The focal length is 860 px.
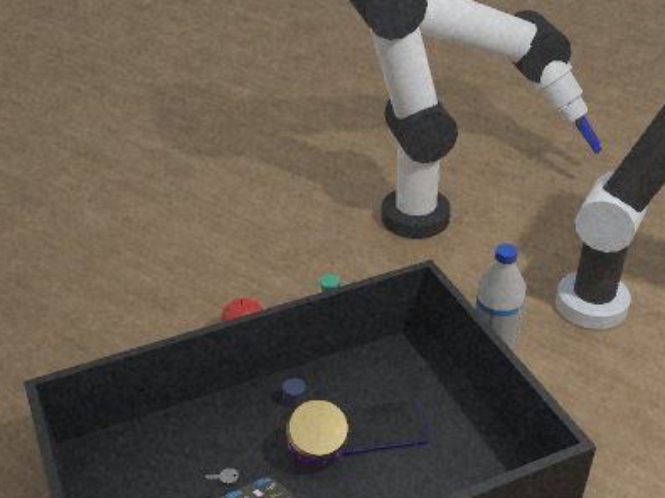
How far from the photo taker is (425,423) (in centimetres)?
117.5

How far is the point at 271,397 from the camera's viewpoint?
122.9 centimetres

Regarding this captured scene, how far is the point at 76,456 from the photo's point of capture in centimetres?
115.0

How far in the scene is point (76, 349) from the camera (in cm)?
132.4

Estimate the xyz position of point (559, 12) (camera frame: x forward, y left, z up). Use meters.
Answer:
(2.338, -0.612, 0.635)

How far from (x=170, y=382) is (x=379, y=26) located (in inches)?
23.66

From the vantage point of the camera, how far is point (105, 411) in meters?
1.173

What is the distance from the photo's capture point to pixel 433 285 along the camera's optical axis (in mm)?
1278

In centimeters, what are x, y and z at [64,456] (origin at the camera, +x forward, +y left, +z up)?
(115.1, 36.2, -28.2)

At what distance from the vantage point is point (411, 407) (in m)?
1.197

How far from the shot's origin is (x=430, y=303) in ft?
4.288

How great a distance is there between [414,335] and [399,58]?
43.1cm
